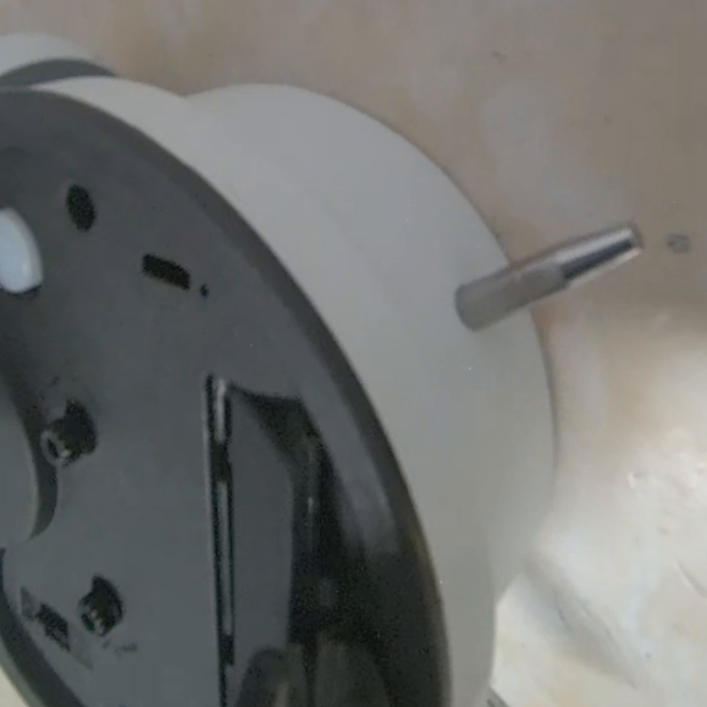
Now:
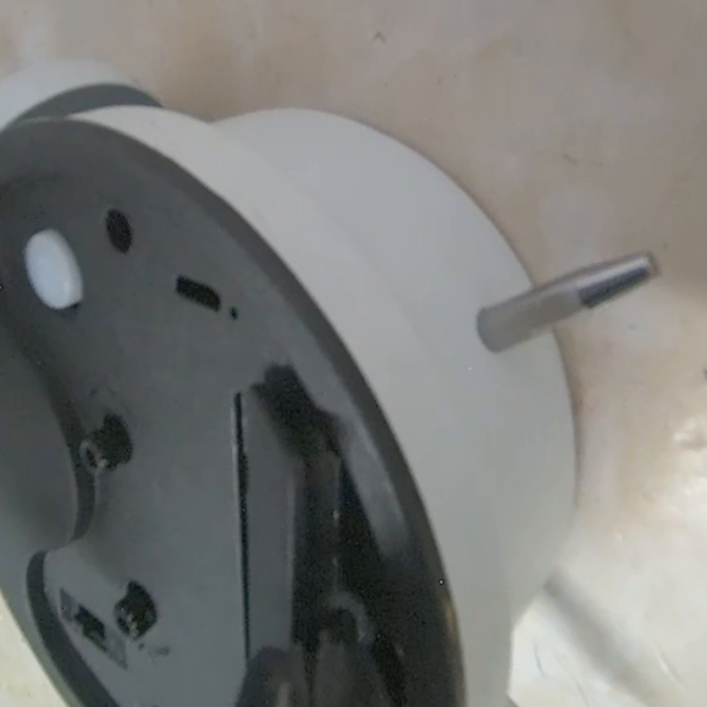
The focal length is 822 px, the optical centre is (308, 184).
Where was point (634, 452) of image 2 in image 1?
[616, 350]
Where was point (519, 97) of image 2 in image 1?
[442, 6]
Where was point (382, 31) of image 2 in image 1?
out of view
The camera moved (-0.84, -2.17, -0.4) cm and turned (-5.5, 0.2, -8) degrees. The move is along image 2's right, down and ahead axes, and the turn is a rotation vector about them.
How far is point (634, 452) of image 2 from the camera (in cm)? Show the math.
In image 1: (616, 350)
Lens distortion: small, but non-square pixels can throw off triangulation
Depth by eye ≈ 12.9 cm
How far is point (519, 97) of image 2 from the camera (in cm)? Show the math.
In image 1: (442, 6)
Lens distortion: small, but non-square pixels can throw off triangulation
Depth by eye ≈ 12.8 cm
